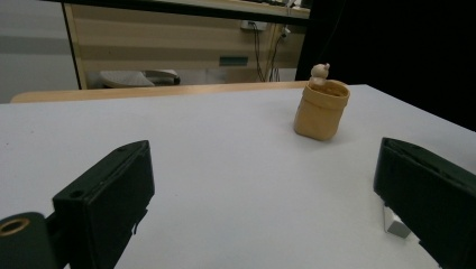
Can the hand, opened 0.088 meters, get around the tan pot at (325, 99)?
[A] No
[B] Yes

B

What's the distance to the tan pot at (325, 99) from the camera position?
[A] 0.341 meters
[B] 0.733 meters

A

